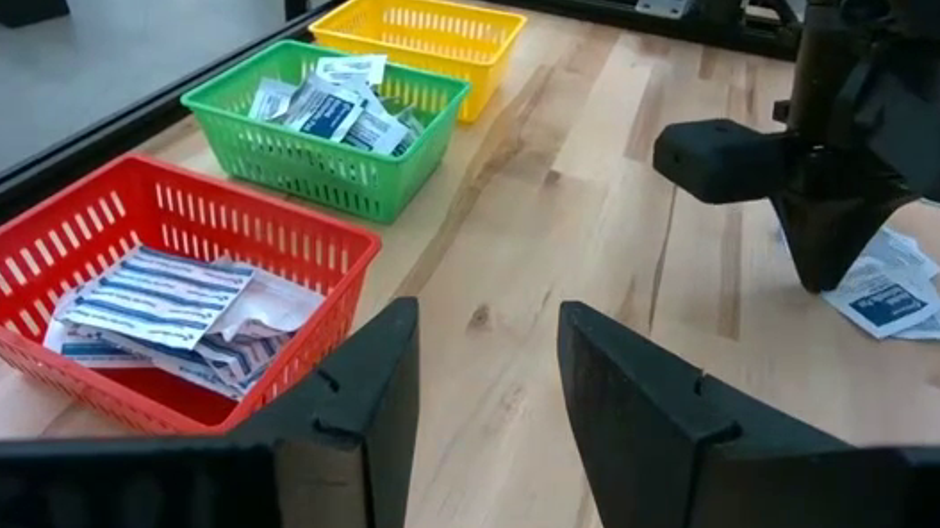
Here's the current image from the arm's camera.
the red basket at pixel (x=141, y=202) camera distance:
304 millimetres
TCP lateral offset to the green basket at pixel (x=362, y=182):
Left: 56 millimetres
TCP to the green basket at pixel (x=362, y=182) along tool axis:
224 millimetres
the red basket at pixel (x=141, y=202) offset left or right:
Left: 170 millimetres
